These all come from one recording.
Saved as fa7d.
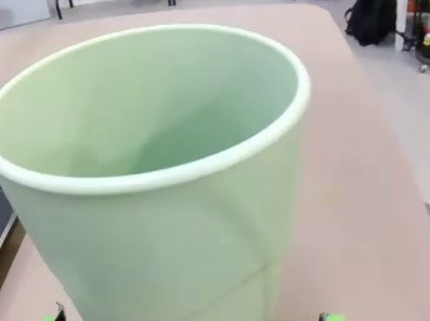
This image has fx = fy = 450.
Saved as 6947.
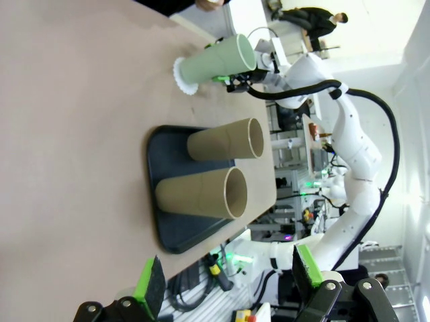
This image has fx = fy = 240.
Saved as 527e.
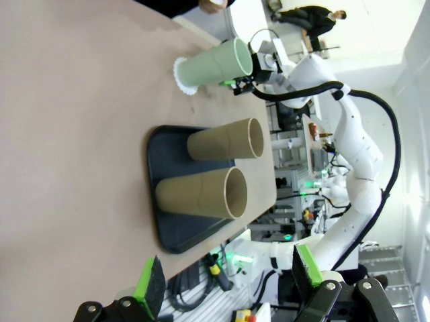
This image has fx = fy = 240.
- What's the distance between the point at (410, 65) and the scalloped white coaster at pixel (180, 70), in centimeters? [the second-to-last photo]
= 396.2
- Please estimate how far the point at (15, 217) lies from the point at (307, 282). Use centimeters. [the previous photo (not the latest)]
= 32.2
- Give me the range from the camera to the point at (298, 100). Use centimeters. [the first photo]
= 10.4
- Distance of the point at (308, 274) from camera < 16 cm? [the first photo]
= no
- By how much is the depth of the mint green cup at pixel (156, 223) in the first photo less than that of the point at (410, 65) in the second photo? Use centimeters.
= 258.4
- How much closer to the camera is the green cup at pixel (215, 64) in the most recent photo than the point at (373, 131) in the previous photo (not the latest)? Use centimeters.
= 344.7
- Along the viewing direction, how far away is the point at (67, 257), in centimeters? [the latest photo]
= 28.5
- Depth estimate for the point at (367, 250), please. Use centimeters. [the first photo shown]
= 26.6
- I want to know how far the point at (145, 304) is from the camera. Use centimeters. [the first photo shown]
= 10.4
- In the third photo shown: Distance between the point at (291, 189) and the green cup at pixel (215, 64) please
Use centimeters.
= 211.2
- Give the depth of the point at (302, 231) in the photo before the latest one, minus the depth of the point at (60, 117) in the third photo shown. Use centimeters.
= 200.3
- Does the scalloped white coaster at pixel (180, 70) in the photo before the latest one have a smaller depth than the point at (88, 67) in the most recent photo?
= no
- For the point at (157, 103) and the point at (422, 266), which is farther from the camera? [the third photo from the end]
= point at (422, 266)
